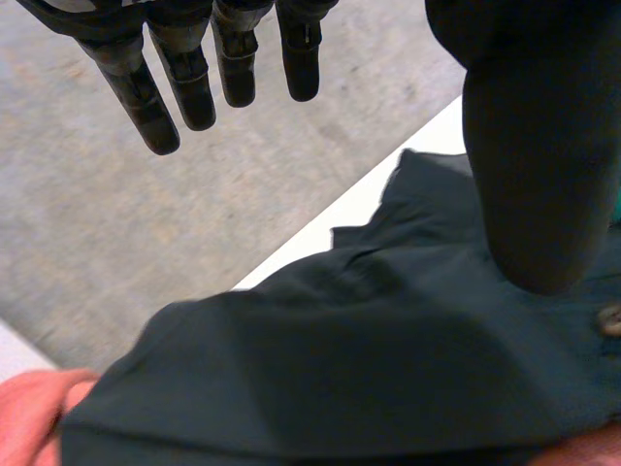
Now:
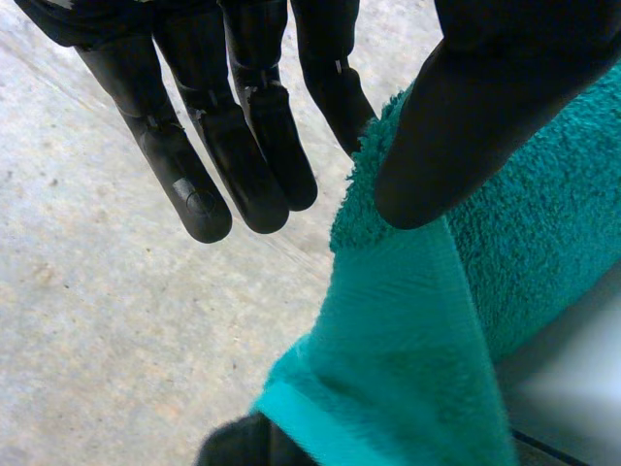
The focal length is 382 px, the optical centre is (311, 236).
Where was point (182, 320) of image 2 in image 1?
[195, 160]
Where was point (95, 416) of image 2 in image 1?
[98, 217]
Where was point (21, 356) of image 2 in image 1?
[41, 141]
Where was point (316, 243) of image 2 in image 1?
[334, 131]
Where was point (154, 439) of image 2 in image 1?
[145, 254]
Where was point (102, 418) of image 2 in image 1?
[103, 221]
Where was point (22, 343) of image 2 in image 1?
[44, 129]
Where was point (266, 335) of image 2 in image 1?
[265, 198]
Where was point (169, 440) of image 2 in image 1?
[158, 259]
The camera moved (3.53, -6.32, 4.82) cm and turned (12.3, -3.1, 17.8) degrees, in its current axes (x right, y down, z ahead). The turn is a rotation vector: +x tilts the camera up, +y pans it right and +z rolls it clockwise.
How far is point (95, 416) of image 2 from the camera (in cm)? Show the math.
In image 1: (98, 217)
Lens distortion: small
With the camera's turn undone = (98, 217) rotated by (-12.3, 3.1, -17.8) degrees = (135, 361)
Shift in y = 361 - 416 = -55 px
Pixels from centre = 361 - 236 = 125 px
Depth = (focal length * move down - pixels from centre * move ahead) / shift = (382 * (-6.32) - 125 * 4.82) / (-55) = (-2414.24 - 602.5) / (-55) = -3016.74 / (-55) = 54.8 cm
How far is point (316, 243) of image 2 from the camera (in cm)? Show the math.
In image 1: (334, 131)
Lens distortion: small
With the camera's turn undone = (334, 131) rotated by (-12.3, 3.1, -17.8) degrees = (334, 209)
Shift in y = 209 - 243 = -34 px
Pixels from centre = 209 - 236 = -27 px
Depth = (focal length * move down - pixels from centre * move ahead) / shift = (382 * (-6.32) - (-27) * 4.82) / (-34) = (-2414.24 - (-130.14)) / (-34) = -2284.1 / (-34) = 67.2 cm
